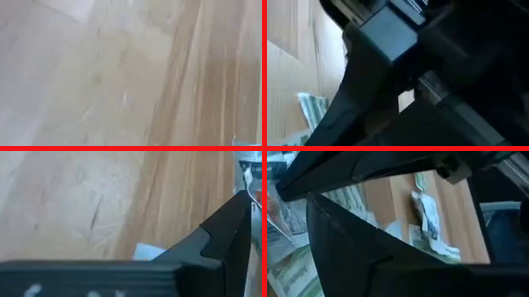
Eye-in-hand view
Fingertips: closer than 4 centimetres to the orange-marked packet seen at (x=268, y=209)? Yes.
